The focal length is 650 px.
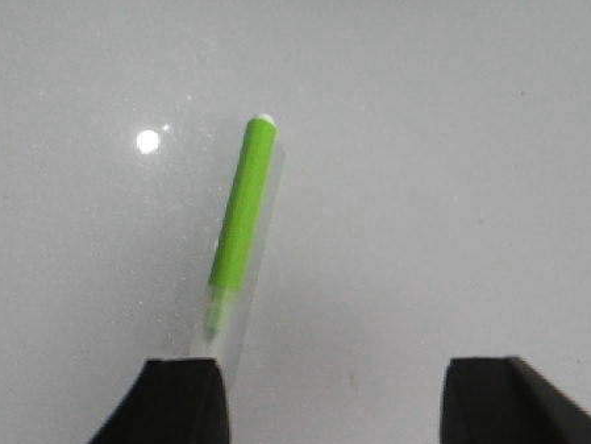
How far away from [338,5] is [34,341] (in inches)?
9.70

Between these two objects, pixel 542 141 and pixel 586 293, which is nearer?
pixel 586 293

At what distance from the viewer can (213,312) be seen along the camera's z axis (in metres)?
0.314

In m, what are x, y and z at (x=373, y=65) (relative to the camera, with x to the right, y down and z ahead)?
(0.044, -0.088, 0.367)

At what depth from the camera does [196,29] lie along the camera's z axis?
0.378 m

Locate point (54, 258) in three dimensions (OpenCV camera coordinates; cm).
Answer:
(-11.9, 1.8, 32.7)

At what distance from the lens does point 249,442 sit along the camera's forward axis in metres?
0.292

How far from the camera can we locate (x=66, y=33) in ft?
1.241

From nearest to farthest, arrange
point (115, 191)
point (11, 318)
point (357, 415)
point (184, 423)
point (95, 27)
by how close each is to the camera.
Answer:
point (184, 423), point (357, 415), point (11, 318), point (115, 191), point (95, 27)

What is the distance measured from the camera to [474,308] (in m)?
0.312

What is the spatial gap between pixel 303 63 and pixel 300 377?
6.88 inches

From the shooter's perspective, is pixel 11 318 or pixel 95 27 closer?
pixel 11 318

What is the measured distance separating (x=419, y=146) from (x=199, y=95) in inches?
4.87

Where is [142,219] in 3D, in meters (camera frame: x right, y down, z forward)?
(-0.078, -0.001, 0.334)

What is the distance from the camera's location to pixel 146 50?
37.3 cm

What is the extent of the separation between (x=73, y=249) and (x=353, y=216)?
0.142 metres

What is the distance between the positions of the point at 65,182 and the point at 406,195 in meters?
0.177

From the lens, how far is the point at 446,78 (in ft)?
1.188

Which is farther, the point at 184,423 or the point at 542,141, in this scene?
the point at 542,141

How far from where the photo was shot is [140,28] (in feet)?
1.244

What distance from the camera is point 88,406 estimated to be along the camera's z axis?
300 millimetres

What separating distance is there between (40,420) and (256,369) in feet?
0.325

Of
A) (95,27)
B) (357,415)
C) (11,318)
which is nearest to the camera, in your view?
(357,415)
